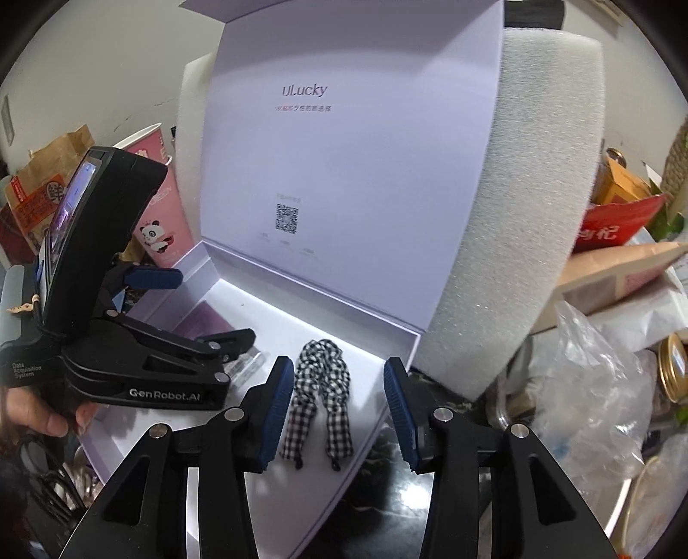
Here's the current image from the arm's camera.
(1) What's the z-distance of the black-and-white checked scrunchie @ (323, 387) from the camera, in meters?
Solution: Around 0.175 meters
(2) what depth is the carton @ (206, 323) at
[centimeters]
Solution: Around 22.1 centimeters
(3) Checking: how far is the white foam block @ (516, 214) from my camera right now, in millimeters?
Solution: Around 106 millimeters
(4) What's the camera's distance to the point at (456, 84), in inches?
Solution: Around 3.6 inches
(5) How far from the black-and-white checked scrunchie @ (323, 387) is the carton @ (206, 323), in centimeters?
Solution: Around 12.5 centimeters
